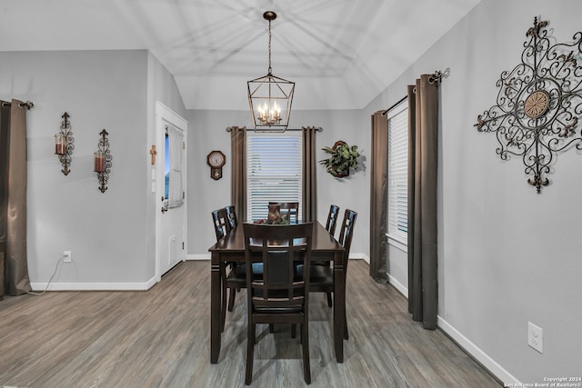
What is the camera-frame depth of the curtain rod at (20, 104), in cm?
347.7
